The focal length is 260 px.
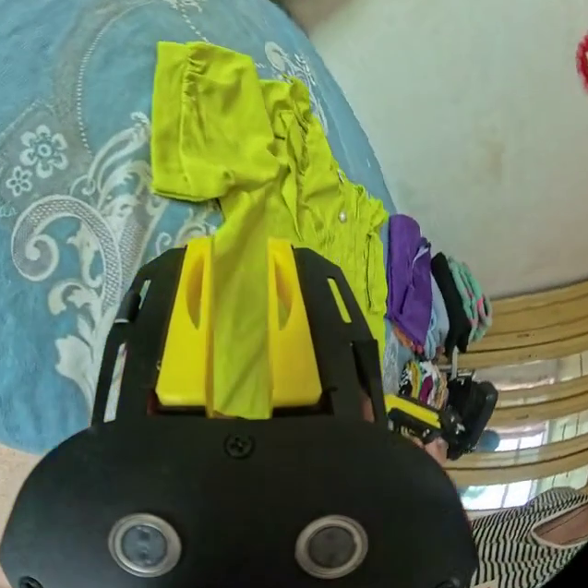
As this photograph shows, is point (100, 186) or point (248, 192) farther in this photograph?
point (248, 192)

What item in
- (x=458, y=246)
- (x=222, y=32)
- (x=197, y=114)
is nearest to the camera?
(x=197, y=114)

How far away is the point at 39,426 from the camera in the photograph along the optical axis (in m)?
0.100

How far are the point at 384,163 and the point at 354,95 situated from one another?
0.974 ft

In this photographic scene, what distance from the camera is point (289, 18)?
0.429m

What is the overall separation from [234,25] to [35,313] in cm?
48.6

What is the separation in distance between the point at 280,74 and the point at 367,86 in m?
0.450

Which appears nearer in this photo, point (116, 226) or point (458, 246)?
point (116, 226)

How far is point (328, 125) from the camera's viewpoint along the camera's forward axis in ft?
1.696

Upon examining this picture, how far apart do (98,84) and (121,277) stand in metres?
0.164

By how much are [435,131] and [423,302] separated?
1.923 ft

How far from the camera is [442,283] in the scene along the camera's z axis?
3.398 feet

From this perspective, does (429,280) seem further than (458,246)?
No

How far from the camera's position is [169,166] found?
17.7cm

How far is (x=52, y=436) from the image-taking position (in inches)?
4.19

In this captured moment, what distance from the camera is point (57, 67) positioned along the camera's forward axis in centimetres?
8.7

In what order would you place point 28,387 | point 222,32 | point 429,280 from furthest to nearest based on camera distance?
point 429,280
point 222,32
point 28,387

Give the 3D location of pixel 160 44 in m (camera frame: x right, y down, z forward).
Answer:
(-0.122, -0.248, 0.155)

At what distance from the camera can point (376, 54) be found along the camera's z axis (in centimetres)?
53.9

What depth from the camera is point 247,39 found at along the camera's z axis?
294 mm

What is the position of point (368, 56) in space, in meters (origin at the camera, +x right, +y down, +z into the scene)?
(0.266, -0.669, 0.551)

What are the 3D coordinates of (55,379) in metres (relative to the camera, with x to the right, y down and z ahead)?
(-0.140, 0.061, 0.112)

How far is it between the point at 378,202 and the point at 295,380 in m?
0.695
